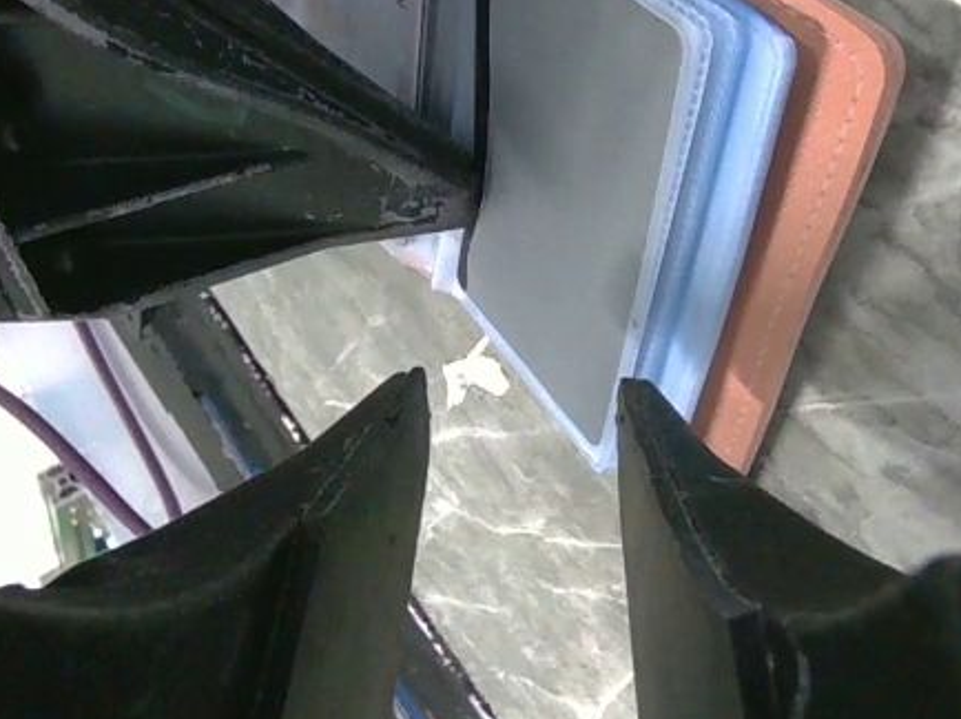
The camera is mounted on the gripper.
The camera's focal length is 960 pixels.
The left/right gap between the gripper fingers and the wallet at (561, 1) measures 0.6 centimeters right.
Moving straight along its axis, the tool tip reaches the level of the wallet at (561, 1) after 4.6 centimeters.
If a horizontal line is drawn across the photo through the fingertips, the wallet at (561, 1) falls above it.
